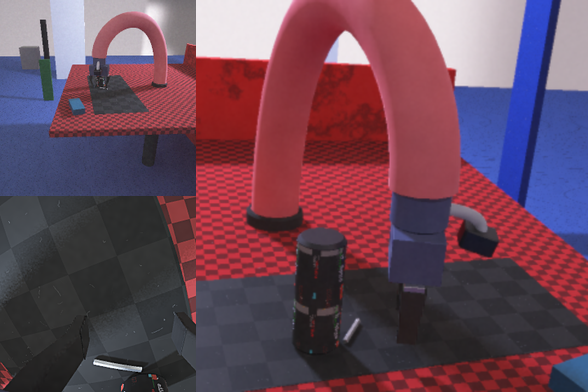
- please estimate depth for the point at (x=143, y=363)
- 155 millimetres.
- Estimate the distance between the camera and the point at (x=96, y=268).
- 125 millimetres.
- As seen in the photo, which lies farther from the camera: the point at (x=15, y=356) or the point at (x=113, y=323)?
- The point at (x=15, y=356).
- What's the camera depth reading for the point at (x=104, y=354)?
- 155 millimetres.
